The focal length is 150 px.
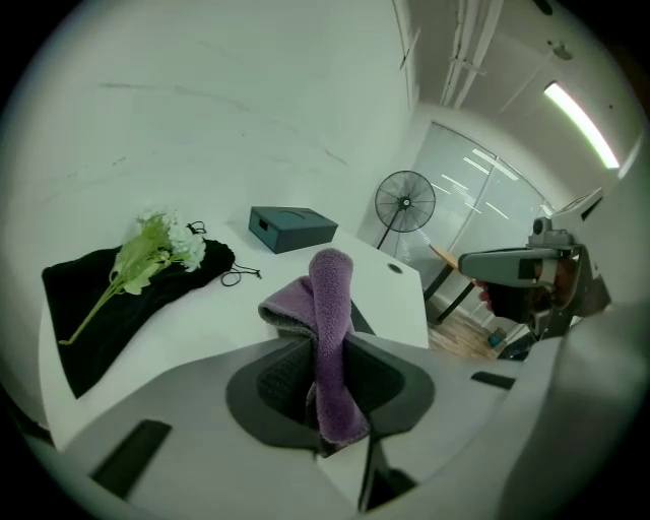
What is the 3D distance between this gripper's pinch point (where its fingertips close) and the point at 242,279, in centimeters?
21.8

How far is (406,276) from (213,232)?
0.622 metres

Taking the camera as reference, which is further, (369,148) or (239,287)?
(369,148)

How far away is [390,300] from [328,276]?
0.315m

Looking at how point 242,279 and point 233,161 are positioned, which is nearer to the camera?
point 242,279

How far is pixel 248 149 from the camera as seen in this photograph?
324 mm

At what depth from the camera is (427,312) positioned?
171.6 centimetres

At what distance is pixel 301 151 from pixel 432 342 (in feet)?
6.376

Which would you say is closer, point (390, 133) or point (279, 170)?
point (279, 170)

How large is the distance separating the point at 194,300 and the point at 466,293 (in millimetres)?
2308

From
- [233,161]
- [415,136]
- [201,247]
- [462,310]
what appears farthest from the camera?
[462,310]

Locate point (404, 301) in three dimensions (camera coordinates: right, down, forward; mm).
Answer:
(212, 110, 377)

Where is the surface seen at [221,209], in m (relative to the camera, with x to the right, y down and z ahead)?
(-0.278, -0.136, 0.355)

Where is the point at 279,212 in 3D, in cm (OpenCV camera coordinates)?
(-13.1, -13.7, 42.0)

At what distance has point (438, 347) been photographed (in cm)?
127.3

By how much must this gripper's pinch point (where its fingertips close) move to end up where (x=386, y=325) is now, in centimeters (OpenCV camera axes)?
(11.4, 7.7, 17.1)

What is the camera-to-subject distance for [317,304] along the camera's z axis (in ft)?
0.323

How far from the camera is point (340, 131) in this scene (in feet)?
1.941

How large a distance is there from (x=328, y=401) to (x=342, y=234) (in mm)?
619

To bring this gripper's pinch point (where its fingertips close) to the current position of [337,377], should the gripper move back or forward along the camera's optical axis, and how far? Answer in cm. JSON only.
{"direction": "back", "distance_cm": 2.6}

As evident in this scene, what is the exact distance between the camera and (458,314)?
2.012m

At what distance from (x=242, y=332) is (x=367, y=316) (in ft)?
0.732

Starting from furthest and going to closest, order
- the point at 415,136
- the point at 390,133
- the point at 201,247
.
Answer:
1. the point at 415,136
2. the point at 390,133
3. the point at 201,247

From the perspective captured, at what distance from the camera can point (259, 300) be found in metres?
0.236

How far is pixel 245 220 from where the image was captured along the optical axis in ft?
1.467

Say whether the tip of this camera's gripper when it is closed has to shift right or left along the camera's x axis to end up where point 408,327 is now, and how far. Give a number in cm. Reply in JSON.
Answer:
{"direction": "right", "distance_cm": 17.3}

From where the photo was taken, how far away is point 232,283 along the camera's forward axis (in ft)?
0.787
